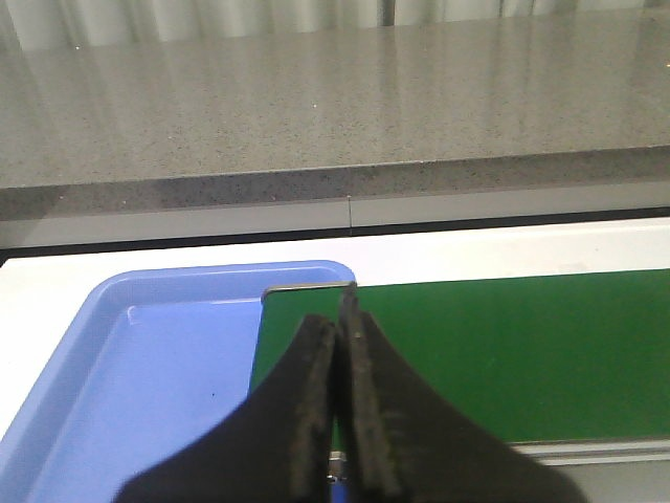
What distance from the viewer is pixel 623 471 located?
12.56 inches

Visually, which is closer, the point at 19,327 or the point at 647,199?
the point at 19,327

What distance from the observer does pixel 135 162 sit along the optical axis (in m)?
0.601

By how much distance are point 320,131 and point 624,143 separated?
341 mm

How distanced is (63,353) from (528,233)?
1.608 ft

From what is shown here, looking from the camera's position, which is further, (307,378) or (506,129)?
(506,129)

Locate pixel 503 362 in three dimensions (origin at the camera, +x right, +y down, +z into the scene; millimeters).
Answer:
(115, 92, 356)

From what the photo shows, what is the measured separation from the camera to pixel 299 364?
0.091 m

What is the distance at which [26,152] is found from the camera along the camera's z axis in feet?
2.128

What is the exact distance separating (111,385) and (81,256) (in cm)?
22.3

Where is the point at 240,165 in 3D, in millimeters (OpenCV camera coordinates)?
(-108, -71, 581)

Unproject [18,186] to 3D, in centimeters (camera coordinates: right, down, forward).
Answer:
(-35.1, -4.7, 57.2)

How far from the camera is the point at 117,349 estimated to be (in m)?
0.481

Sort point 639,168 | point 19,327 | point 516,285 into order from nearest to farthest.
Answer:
point 516,285 → point 19,327 → point 639,168

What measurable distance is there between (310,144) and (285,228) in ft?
0.348

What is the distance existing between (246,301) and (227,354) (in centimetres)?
7.2

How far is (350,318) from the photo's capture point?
0.108m

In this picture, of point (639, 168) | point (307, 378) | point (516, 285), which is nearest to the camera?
point (307, 378)

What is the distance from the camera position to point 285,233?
0.619m

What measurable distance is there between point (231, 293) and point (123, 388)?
132 mm

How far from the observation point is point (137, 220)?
0.601 meters

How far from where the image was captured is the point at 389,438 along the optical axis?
0.066 metres
